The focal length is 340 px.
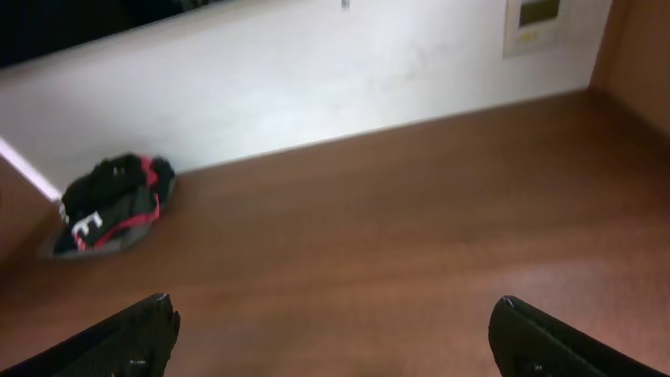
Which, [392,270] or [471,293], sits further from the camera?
[392,270]

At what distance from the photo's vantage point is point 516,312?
0.08 meters

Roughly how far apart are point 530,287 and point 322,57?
0.64 meters

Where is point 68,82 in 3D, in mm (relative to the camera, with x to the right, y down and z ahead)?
(-674, -269, 860)

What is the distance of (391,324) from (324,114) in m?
0.57

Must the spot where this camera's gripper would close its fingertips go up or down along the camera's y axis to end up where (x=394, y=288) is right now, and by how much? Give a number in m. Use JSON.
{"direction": "down", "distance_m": 0.134}

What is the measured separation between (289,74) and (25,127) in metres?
0.77

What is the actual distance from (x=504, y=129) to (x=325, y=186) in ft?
1.48

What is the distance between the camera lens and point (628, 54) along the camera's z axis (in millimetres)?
736

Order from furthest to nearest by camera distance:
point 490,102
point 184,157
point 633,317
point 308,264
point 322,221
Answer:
point 184,157 > point 490,102 > point 322,221 > point 308,264 > point 633,317

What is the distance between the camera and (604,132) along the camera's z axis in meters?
0.72

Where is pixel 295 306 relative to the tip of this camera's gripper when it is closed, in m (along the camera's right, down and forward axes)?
(-0.063, 0.172, 0.497)

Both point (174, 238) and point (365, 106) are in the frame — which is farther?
point (365, 106)

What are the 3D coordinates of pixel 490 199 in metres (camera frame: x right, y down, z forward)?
(0.310, 0.023, 0.661)

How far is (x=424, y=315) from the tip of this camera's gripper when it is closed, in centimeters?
47.9

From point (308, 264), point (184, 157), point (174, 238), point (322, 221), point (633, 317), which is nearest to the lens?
point (633, 317)

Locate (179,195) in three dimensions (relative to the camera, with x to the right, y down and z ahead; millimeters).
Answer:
(-426, 22, 948)

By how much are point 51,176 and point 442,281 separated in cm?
118.8

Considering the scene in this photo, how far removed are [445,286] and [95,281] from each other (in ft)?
2.49

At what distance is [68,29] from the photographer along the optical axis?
0.83 metres

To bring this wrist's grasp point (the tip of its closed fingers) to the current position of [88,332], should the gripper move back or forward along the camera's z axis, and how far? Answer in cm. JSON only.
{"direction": "back", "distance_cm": 2.7}

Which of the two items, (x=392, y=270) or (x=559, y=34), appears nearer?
(x=392, y=270)

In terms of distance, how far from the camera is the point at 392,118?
918mm

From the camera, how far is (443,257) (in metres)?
0.59

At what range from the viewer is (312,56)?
0.81 m

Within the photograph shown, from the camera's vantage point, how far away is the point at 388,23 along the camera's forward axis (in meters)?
0.76

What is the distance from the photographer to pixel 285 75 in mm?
843
